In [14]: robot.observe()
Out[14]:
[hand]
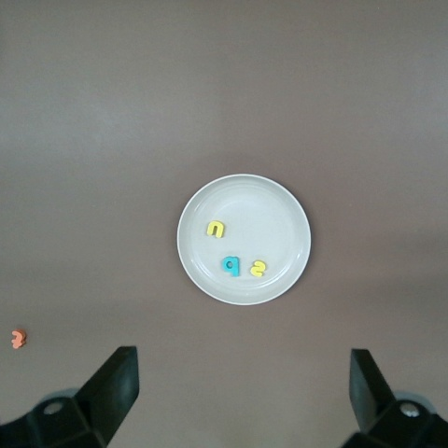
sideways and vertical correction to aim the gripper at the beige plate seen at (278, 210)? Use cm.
2.6 right, 3.8 up
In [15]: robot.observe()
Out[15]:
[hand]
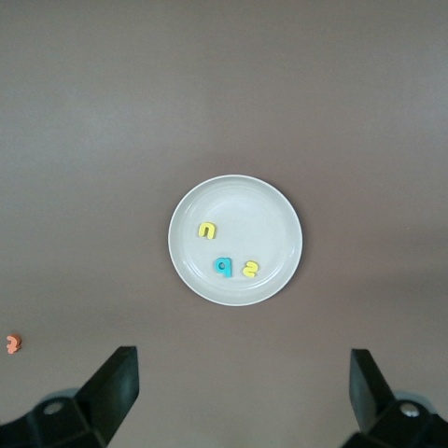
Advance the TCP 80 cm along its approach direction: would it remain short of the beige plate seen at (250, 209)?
no
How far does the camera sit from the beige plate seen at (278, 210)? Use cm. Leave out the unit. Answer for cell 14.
54.4
